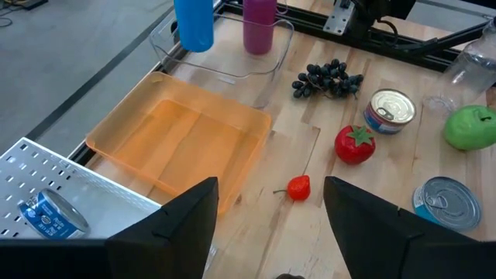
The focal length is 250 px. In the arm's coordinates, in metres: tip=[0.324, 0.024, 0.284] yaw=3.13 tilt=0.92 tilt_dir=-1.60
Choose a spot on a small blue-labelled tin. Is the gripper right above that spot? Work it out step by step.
Small blue-labelled tin: at (49, 215)
Going straight down, the gripper lands at: (253, 267)
Error right in the picture ≈ -0.260 m
Error up in the picture ≈ 0.049 m
Picture right, in the arm's axes = (cos(yaw), sin(yaw)) = (cos(3.13), sin(3.13)) = (-1.000, 0.012)
Picture up, in the arm's axes = (-sin(yaw), cos(yaw)) = (-0.012, -1.000)
Move = error right × picture right + error up × picture up = -0.260 × (-1.000, 0.012) + 0.049 × (-0.012, -1.000) = (0.259, -0.052) m
Target = tip + move = (0.324, 0.024) + (0.259, -0.052) = (0.583, -0.028) m
Length of the move = √(0.259² + (-0.052)²) = 0.264 m
Lined up (within 0.02 m)? 0.264 ≥ 0.02, so no
